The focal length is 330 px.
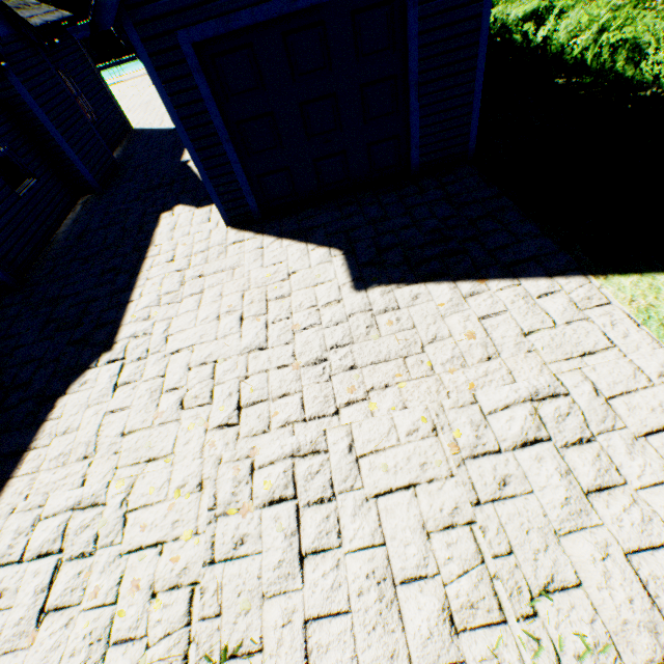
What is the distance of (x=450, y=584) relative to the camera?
2.62m

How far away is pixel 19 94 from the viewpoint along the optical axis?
802cm

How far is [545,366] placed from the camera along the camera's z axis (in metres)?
3.60

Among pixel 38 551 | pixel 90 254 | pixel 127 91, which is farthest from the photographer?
pixel 127 91

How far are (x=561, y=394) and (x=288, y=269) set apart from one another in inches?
164

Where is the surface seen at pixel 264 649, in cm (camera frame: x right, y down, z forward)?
(-53, 250, 261)

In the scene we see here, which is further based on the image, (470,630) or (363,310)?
(363,310)

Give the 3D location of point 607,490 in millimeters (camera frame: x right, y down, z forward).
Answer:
(2325, 1336, 2803)

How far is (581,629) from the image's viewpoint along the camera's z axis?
2.33 m

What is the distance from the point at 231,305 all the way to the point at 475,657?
15.8 ft

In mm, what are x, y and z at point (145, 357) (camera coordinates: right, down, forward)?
(-2796, 382, 4984)

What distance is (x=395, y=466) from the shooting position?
3.27 metres

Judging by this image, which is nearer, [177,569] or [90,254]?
[177,569]

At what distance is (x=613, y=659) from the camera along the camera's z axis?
221 cm

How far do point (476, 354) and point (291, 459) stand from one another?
2.41 m

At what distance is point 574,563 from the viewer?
255cm

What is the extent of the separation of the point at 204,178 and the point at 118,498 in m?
5.32

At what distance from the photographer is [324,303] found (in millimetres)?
4930

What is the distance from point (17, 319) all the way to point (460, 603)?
837cm

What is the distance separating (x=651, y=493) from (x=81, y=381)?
6756mm

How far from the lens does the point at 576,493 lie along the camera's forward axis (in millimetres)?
2832

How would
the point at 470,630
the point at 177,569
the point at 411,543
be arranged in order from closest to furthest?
1. the point at 470,630
2. the point at 411,543
3. the point at 177,569

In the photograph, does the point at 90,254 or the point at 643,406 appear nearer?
the point at 643,406
